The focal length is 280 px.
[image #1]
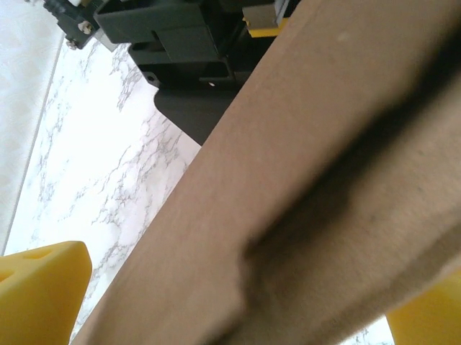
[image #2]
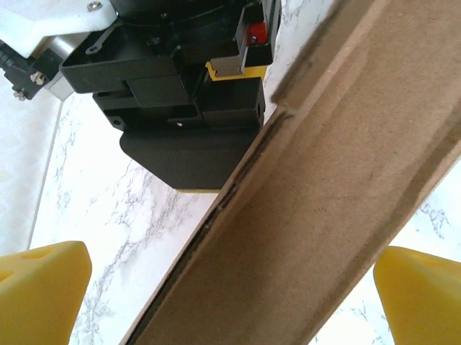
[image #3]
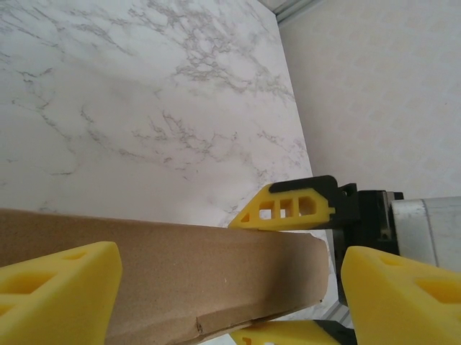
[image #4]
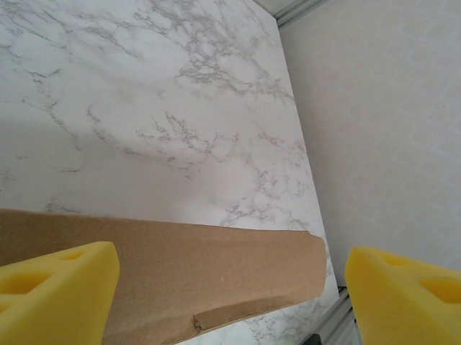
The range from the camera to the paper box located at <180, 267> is 5.0 inches.
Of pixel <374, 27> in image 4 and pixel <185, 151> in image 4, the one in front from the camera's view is pixel <185, 151> in image 4.
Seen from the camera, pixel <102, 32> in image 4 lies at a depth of 12.6 inches.
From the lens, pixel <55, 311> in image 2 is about 3.1 inches away.
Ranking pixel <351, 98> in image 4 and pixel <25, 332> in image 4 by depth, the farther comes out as pixel <351, 98> in image 4.
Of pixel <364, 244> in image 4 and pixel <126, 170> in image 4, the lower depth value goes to pixel <126, 170> in image 4.
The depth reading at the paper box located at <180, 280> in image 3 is 4.9 inches.
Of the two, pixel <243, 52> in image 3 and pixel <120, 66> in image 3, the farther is pixel <243, 52> in image 3.
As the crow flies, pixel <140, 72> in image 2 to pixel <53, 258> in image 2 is 2.3 inches.
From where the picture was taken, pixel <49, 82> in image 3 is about 10.2 inches away.
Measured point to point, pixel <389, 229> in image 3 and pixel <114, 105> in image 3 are 11.1 inches apart.
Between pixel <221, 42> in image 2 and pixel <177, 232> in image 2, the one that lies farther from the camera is pixel <177, 232> in image 2.
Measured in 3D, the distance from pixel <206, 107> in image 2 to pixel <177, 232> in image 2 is 10.8 inches.
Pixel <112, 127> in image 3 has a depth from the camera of 11.7 inches.
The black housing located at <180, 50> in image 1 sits 3.5 inches from the camera.
